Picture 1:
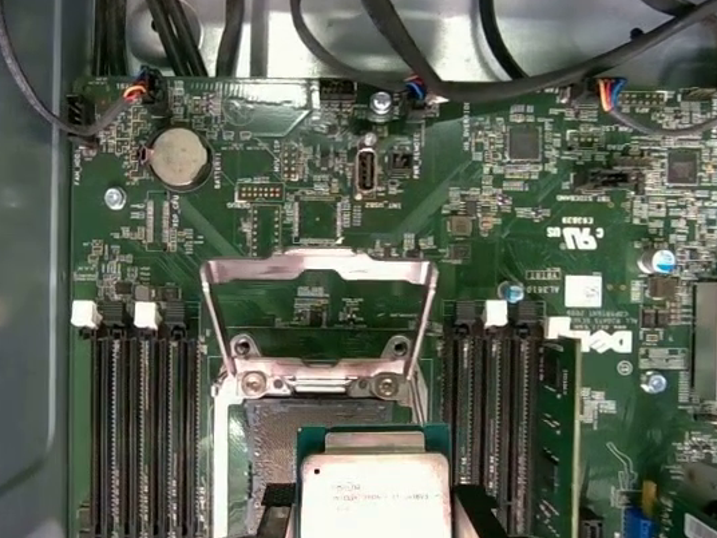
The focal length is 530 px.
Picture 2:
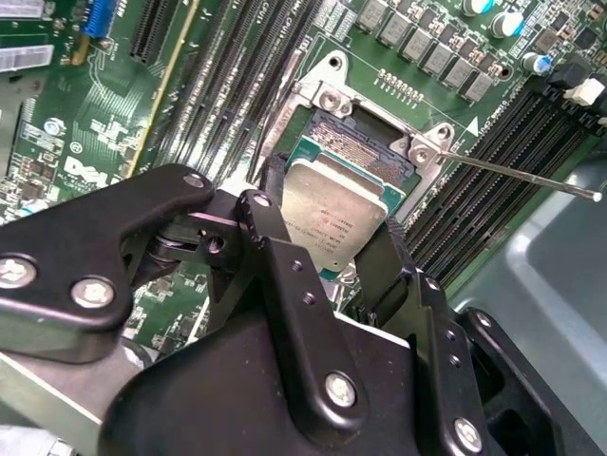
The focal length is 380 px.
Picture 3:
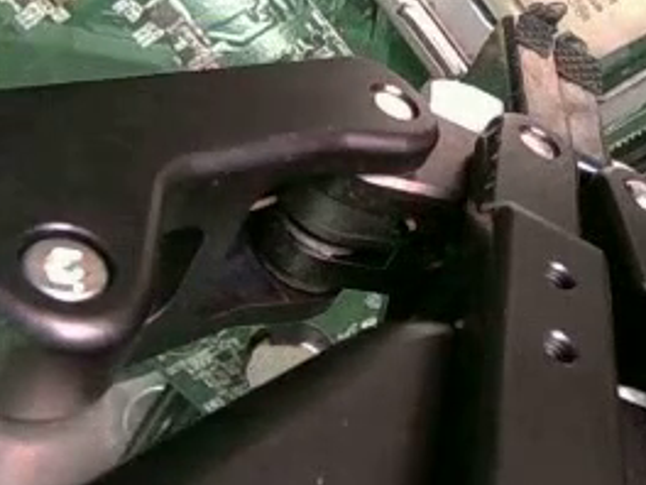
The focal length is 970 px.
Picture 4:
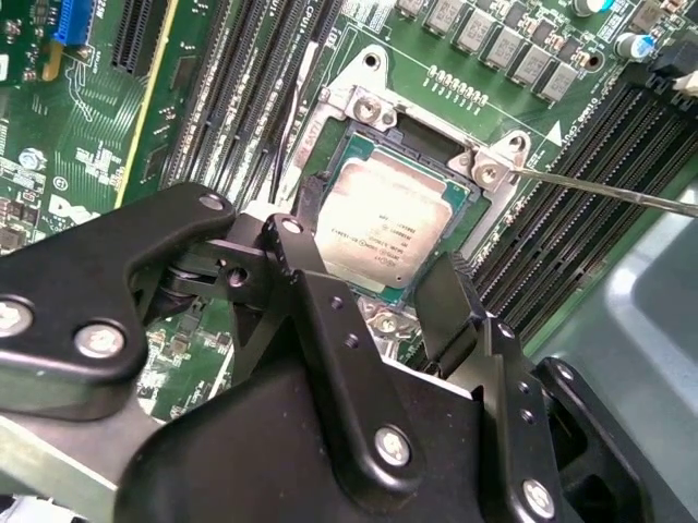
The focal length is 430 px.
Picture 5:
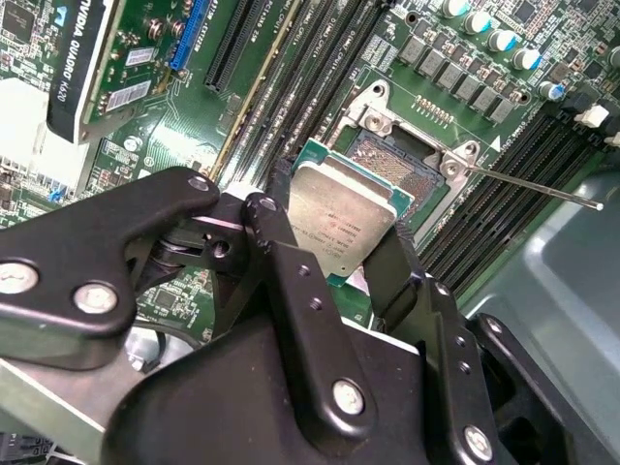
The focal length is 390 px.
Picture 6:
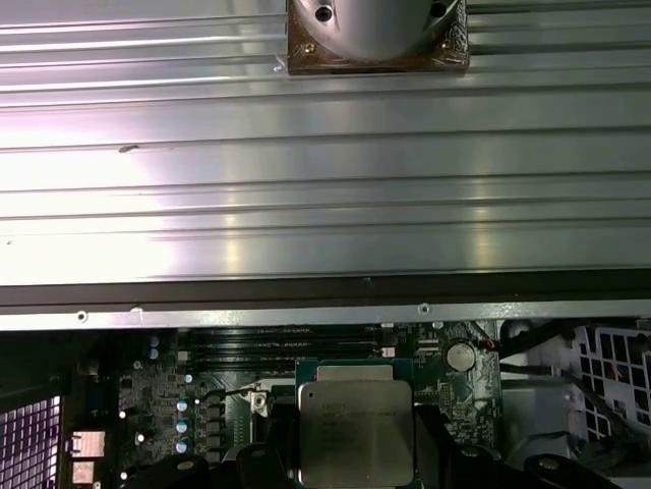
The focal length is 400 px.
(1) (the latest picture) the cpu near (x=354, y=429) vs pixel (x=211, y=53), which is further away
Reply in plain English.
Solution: Pixel (x=211, y=53), I'd say.
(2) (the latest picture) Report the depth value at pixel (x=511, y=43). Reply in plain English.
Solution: Roughly 14.2 in.
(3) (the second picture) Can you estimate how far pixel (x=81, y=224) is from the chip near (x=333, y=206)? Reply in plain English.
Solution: 3.6 in
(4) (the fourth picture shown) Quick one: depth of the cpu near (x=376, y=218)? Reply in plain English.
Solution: The depth is 6.0 in.
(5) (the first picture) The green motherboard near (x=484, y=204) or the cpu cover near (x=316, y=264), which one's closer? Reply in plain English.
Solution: The cpu cover is closer.
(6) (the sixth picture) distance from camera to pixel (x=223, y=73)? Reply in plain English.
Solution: Estimated at 14.4 in.
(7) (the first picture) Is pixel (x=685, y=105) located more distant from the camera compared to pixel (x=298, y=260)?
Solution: yes
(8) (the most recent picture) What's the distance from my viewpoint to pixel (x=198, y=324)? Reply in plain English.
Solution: Close to 6.3 in.
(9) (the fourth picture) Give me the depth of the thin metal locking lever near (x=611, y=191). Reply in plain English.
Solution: The thin metal locking lever near (x=611, y=191) sits about 4.1 in away.
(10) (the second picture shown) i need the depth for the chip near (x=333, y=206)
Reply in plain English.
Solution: 5.7 in.
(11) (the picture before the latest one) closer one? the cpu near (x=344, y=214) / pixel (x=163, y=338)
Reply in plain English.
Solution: The cpu near (x=344, y=214), it seems.
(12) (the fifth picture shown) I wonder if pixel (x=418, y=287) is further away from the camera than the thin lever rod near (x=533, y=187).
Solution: no
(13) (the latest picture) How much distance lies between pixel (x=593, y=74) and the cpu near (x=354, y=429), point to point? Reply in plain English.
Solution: Roughly 14.9 in.
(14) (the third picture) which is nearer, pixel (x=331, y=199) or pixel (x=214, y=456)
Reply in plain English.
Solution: Pixel (x=214, y=456) is closest.
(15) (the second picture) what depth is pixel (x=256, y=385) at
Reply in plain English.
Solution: I'd say 2.5 in.
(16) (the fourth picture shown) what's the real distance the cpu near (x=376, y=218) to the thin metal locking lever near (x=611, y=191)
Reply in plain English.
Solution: Just about 2.8 in.
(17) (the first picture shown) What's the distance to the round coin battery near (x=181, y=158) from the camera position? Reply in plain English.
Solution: Depth: 7.1 in.
